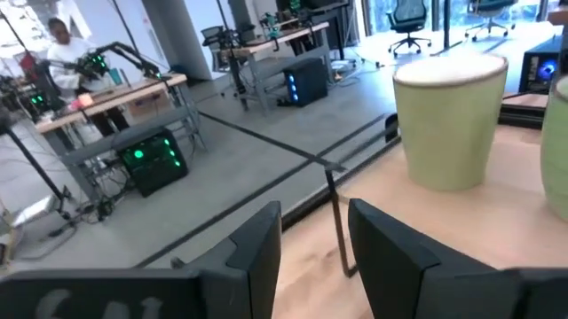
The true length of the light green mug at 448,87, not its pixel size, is 0.13 m.
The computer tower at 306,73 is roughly 0.51 m across.
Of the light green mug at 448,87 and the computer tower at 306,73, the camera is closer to the light green mug.
